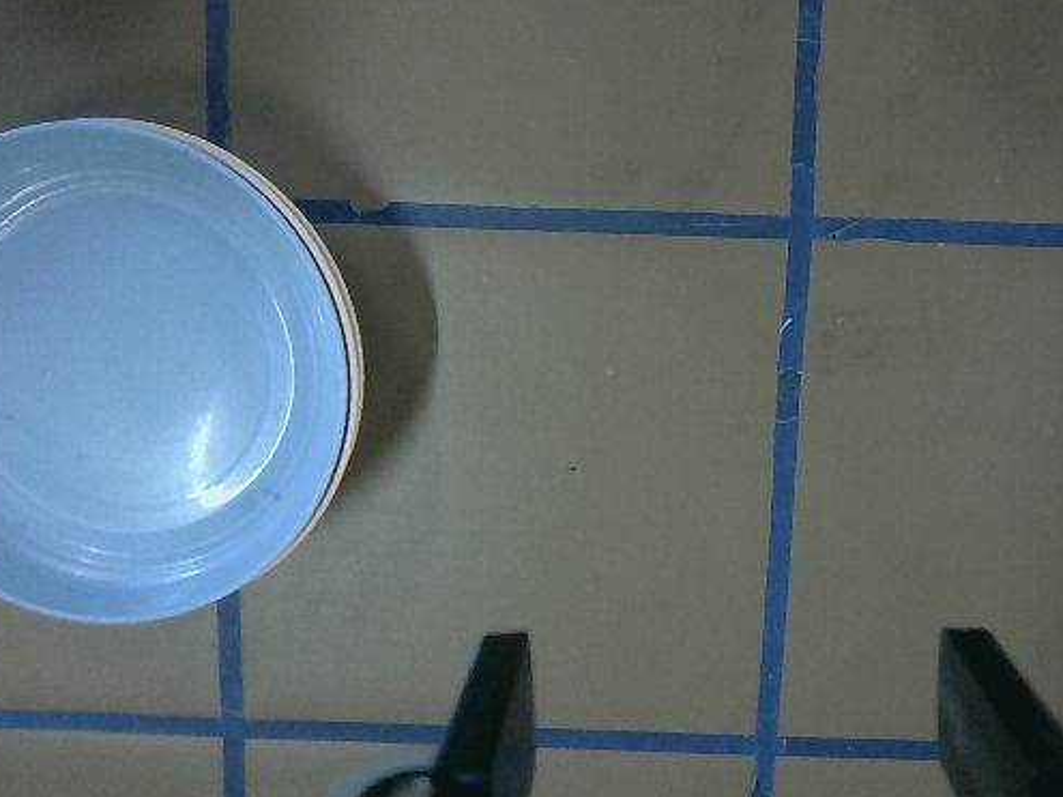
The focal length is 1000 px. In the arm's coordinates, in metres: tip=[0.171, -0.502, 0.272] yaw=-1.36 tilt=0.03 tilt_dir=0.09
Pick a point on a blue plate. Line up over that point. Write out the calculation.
Blue plate: pixel (162, 357)
Going straight down, the gripper lands at: (687, 398)
Gap right in the picture ≈ -0.224 m
Gap up in the picture ≈ 0.025 m
Picture right, in the arm's axes = (cos(yaw), sin(yaw)) = (cos(-1.36), sin(-1.36)) = (0.209, -0.978)
Picture up, in the arm's axes = (-sin(yaw), cos(yaw)) = (0.978, 0.209)
Move = gap right × picture right + gap up × picture up = -0.224 × (0.209, -0.978) + 0.025 × (0.978, 0.209) = (-0.022, 0.224) m
Goal = tip + move = (0.171, -0.502) + (-0.022, 0.224) = (0.149, -0.278) m
Length of the move = √((-0.022)² + 0.224²) = 0.225 m
Lined up already (within 0.02 m)? 0.225 ≥ 0.02, so no
